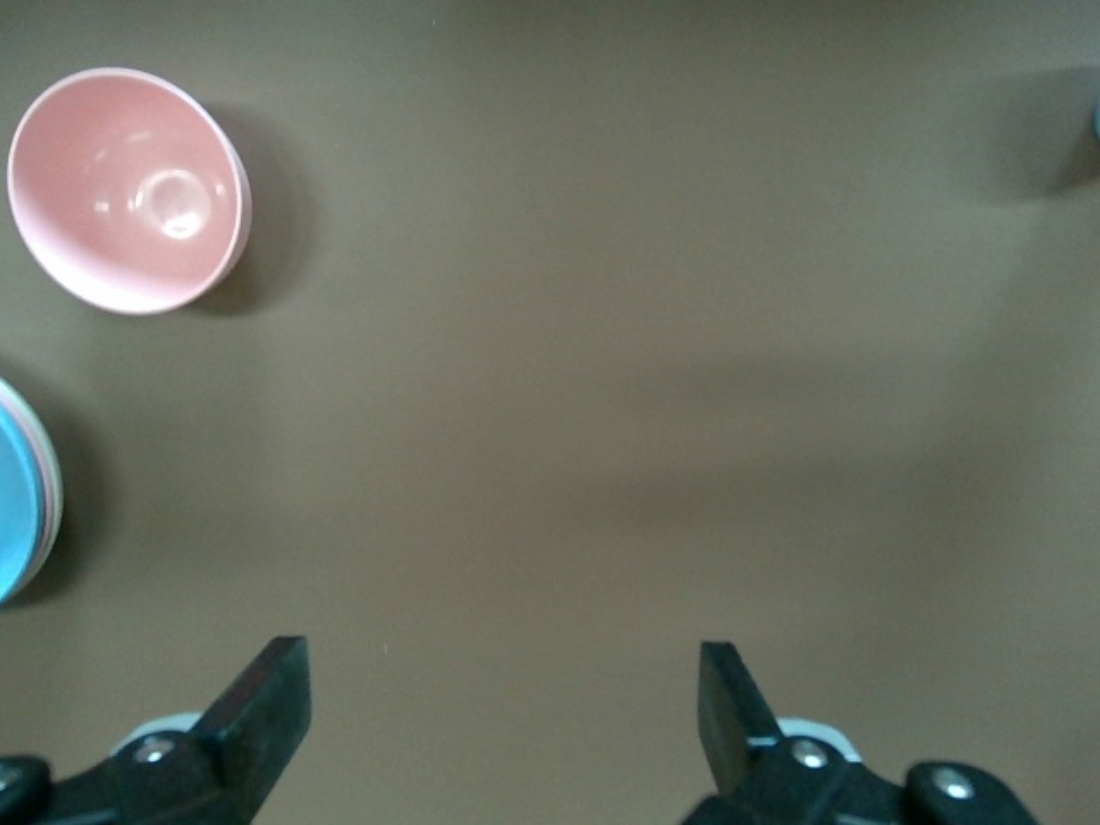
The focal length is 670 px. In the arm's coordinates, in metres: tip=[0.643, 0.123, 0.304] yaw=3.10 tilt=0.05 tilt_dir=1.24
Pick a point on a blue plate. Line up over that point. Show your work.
Blue plate: at (21, 476)
Spot straight below the gripper: (540, 429)
Gap right in the image ≈ -0.347 m
Gap up in the image ≈ -0.023 m
Image right, in the arm's axes = (cos(yaw), sin(yaw)) = (cos(3.10), sin(3.10)) = (-0.999, 0.042)
Image up, in the arm's axes = (-sin(yaw), cos(yaw)) = (-0.042, -0.999)
Move = gap right * image right + gap up * image up = -0.347 * (-0.999, 0.042) + (-0.023) * (-0.042, -0.999) = (0.348, 0.008) m
Target = tip + move = (0.643, 0.123) + (0.348, 0.008) = (0.991, 0.131) m
Distance to move = sqrt(0.348^2 + 0.008^2) = 0.348 m
Already lined up (within 0.02 m)? 0.348 >= 0.02, so no
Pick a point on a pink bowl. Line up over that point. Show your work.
Pink bowl: at (128, 184)
Spot straight below the gripper: (540, 429)
Gap right in the image ≈ -0.262 m
Gap up in the image ≈ 0.165 m
Image right, in the arm's axes = (cos(yaw), sin(yaw)) = (cos(3.10), sin(3.10)) = (-0.999, 0.042)
Image up, in the arm's axes = (-sin(yaw), cos(yaw)) = (-0.042, -0.999)
Move = gap right * image right + gap up * image up = -0.262 * (-0.999, 0.042) + 0.165 * (-0.042, -0.999) = (0.255, -0.176) m
Target = tip + move = (0.643, 0.123) + (0.255, -0.176) = (0.898, -0.053) m
Distance to move = sqrt(0.255^2 + (-0.176)^2) = 0.310 m
Already lined up (within 0.02 m)? 0.310 >= 0.02, so no
